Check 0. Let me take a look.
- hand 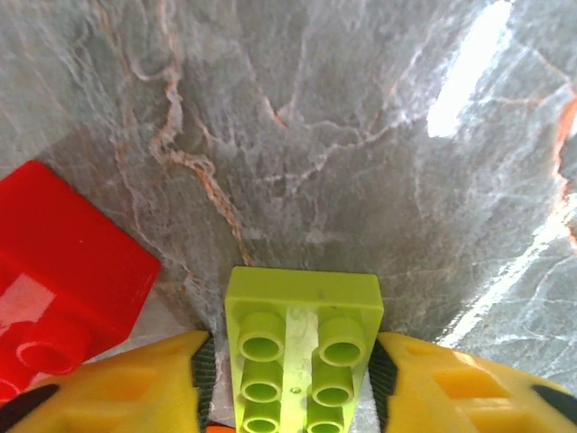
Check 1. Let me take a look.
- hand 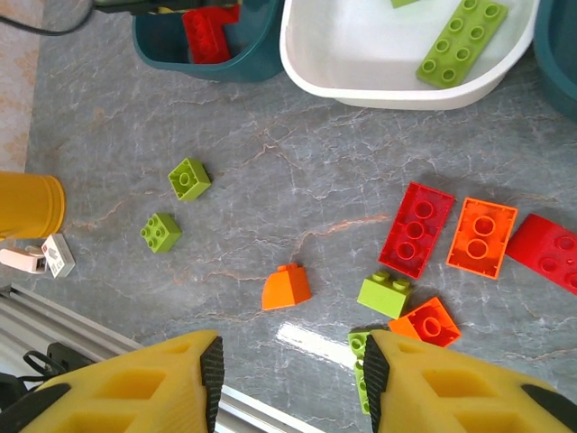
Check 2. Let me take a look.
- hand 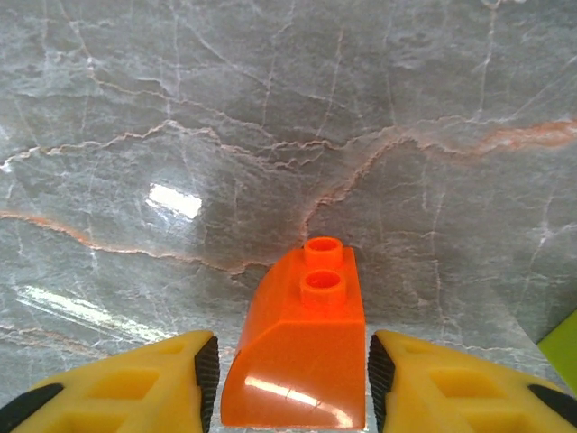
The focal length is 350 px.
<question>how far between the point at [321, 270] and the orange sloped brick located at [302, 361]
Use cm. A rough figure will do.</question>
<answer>2 cm.</answer>
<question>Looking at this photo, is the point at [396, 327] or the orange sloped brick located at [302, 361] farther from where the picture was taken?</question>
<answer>The point at [396, 327].</answer>
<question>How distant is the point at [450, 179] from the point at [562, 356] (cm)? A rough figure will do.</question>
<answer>6 cm.</answer>
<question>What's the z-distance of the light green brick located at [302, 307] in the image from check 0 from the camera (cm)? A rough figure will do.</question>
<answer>7 cm.</answer>
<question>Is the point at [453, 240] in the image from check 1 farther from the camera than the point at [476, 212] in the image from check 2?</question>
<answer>Yes.</answer>
